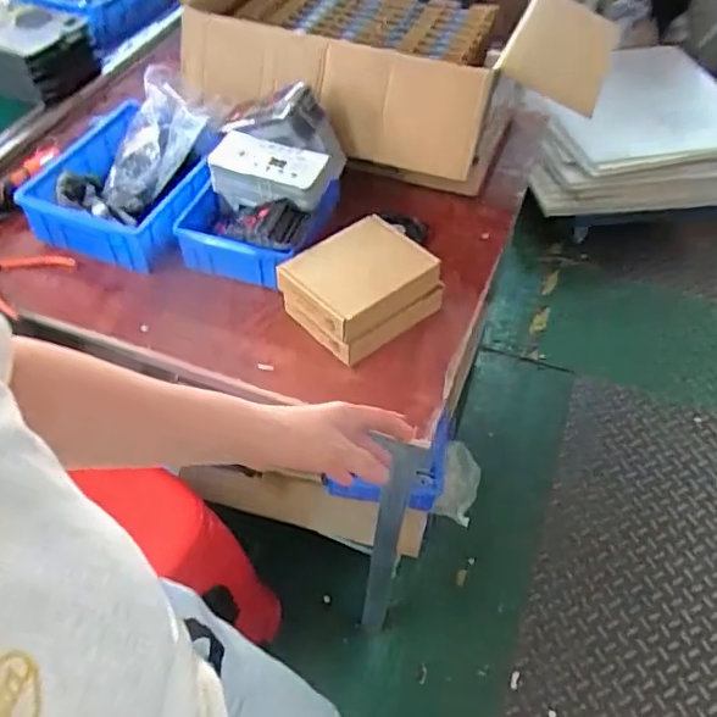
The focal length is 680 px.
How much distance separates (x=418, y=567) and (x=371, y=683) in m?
0.256

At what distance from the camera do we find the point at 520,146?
123.0 cm

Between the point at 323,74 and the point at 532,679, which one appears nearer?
the point at 323,74

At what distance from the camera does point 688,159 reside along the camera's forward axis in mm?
1879

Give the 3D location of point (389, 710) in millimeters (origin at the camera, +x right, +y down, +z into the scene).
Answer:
(57, 644, 1248)

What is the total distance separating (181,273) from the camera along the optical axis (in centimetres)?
96.8

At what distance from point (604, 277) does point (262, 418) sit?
1.724 m

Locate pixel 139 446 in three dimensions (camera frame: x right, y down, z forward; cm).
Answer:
(-15.5, 6.3, 48.4)

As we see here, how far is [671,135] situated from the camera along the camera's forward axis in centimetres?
185.7

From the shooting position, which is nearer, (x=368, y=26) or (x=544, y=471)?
(x=368, y=26)

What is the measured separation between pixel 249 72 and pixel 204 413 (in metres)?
0.741

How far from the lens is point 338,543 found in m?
1.198

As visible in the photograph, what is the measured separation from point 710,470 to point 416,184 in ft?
3.380

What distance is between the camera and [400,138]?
1.127 meters

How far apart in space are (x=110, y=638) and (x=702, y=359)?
1993 mm

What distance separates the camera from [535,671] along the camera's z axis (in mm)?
1289

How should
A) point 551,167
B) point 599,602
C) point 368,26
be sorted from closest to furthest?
point 368,26, point 599,602, point 551,167

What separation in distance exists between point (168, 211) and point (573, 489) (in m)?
1.089

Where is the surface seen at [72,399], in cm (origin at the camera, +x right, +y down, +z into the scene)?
(-19.2, 2.7, 45.8)

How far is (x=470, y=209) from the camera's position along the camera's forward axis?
1093 mm

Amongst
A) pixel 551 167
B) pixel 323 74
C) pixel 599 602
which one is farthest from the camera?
pixel 551 167

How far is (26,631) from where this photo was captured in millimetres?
248

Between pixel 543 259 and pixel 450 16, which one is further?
pixel 543 259
